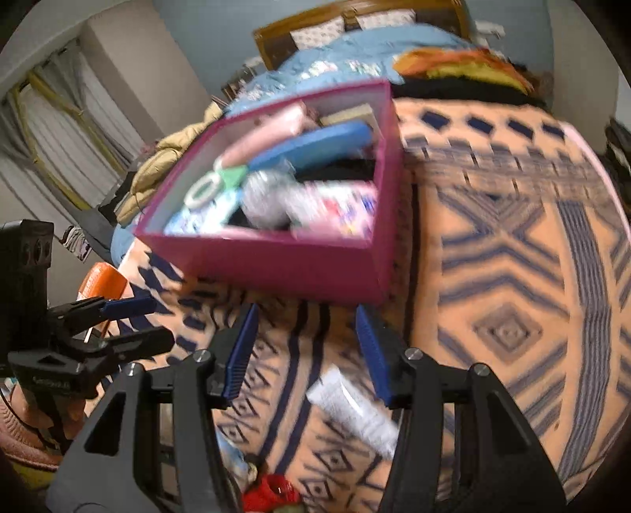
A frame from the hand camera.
Compute the depth of point (237, 220) in camera coordinates.
Options: 22 centimetres | 80 centimetres | 42 centimetres | 12 centimetres
22 centimetres
Find the real distance, not the image one, between point (267, 75) and point (432, 302).
Options: 367 centimetres | 724 centimetres | 186 centimetres
186 centimetres
What distance separates point (224, 68) from the camera?
Options: 93 centimetres | 191 centimetres
191 centimetres
Point (267, 75) vs point (432, 302): is the first one farther from the camera?
Options: No | Yes
Yes
What's the depth of point (300, 290) in this frame?
Options: 66 centimetres | 30 centimetres | 20 centimetres | 45 centimetres
20 centimetres
Does point (363, 127) lie farther from the camera than point (377, 142)?
Options: No | Yes
No
If you stretched a string from point (224, 68) straight to point (363, 127), how long would it be?
Options: 181 centimetres | 127 centimetres | 259 centimetres
259 centimetres
